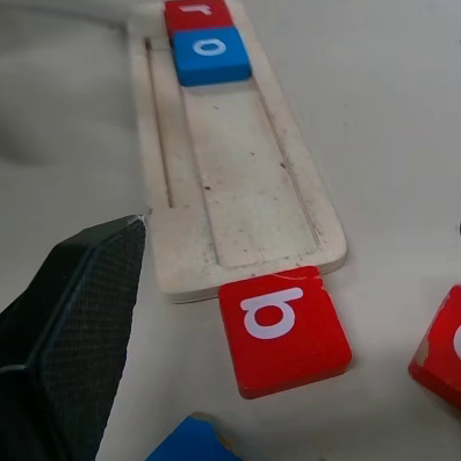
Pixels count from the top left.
grip width for the small red square block at x=287, y=344 (meters): 0.029
